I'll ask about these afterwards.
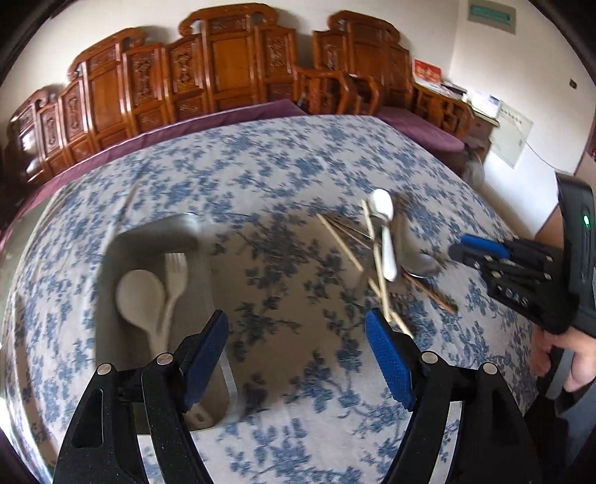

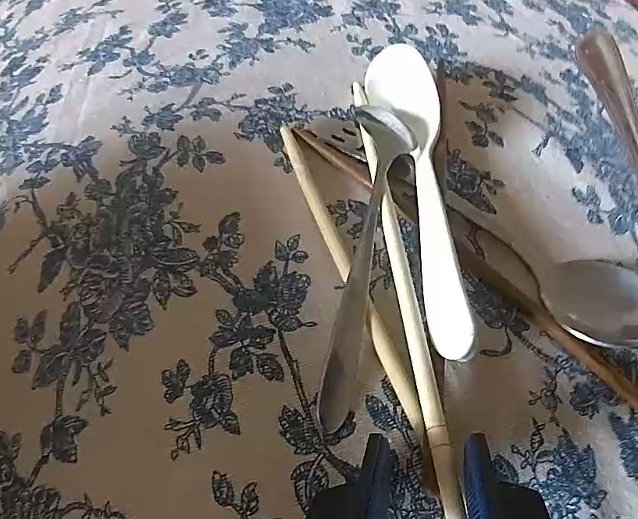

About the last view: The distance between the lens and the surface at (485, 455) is 9.9 centimetres.
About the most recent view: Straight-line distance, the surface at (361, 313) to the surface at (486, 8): 27.0 centimetres.
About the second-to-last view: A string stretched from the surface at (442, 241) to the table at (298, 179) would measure 24.4 centimetres.
